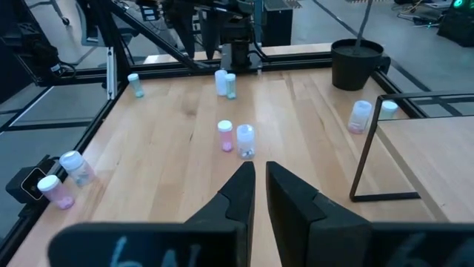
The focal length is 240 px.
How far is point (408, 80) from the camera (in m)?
2.312
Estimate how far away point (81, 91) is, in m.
2.574
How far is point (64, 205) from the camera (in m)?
0.396
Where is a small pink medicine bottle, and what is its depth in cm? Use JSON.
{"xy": [55, 191], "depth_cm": 37.6}
